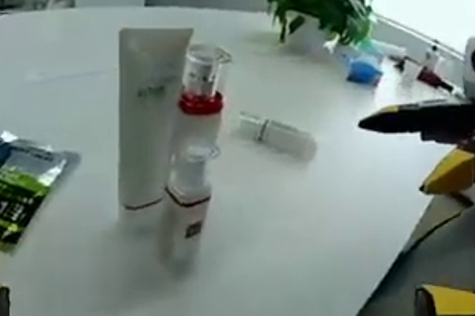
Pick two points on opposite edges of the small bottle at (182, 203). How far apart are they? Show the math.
Actual span ≈ 3.0 cm
Endpoints: (165, 201), (206, 208)
Span in pixels = √((206 - 165)² + (208 - 201)²) = 42 px
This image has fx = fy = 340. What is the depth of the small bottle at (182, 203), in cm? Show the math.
Depth = focal length · actual span / span in pixels = 340 · 3.0 / 42 = 24.3 cm
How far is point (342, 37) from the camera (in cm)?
104.8
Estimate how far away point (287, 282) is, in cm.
28.6
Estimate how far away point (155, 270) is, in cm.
27.1
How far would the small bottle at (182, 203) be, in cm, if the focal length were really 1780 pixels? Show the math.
Depth = focal length · actual span / span in pixels = 1780 · 3.0 / 42 = 127.1 cm
